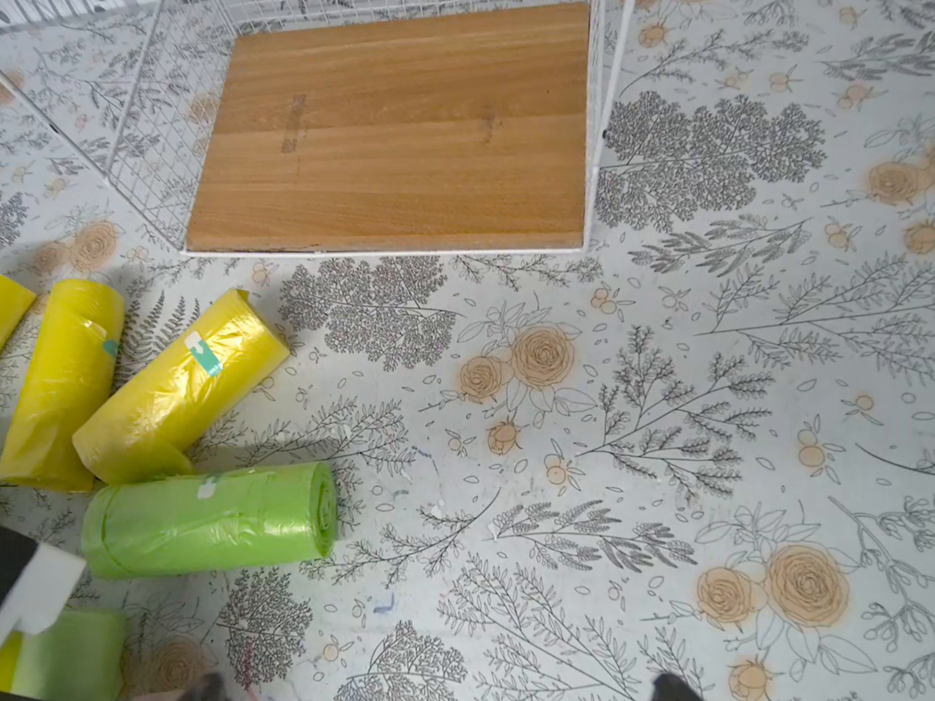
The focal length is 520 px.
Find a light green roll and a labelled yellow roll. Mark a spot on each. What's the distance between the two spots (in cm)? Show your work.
Light green roll: at (68, 668), depth: about 28.6 cm
Labelled yellow roll: at (222, 357), depth: about 31.6 cm
Difference across the image: about 17.8 cm
Depth difference = 31.6 - 28.6 = 3.0 cm
Straight-line distance = sqrt(difference across the image^2 + depth difference^2) = sqrt(17.8^2 + 3.0^2) = 18.1 cm
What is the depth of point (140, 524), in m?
0.29
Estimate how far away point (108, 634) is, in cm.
30.1
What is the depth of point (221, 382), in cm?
32.0
